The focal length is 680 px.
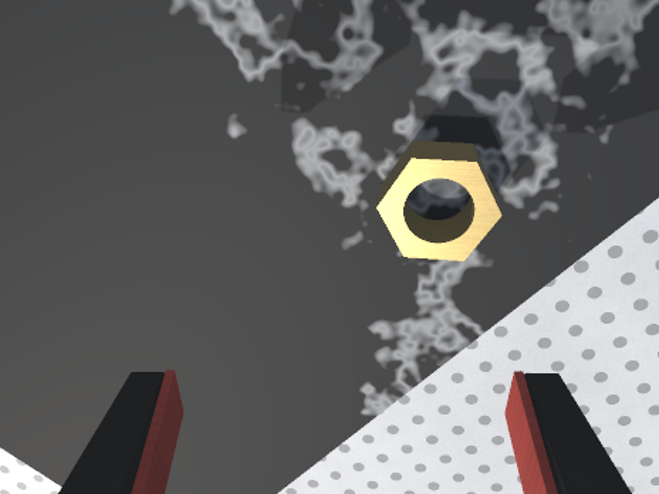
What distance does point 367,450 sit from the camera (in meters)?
0.218

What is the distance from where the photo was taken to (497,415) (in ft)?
0.672

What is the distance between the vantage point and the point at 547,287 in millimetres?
184

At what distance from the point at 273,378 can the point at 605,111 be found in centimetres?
11.9

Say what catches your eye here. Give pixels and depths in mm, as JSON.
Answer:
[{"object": "nut", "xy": [445, 232], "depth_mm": 171}]

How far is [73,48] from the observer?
17.0cm

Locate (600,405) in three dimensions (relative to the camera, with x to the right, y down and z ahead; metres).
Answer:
(0.080, 0.047, 0.199)

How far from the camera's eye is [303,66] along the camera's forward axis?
165mm

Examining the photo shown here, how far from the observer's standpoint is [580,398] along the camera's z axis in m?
0.199

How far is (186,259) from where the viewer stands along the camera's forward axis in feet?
0.633

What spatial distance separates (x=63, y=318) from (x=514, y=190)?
0.454 feet

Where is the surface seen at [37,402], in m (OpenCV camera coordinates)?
(-0.098, 0.052, 0.225)

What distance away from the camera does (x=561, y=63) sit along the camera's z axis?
0.157 m

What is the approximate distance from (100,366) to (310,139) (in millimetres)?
103
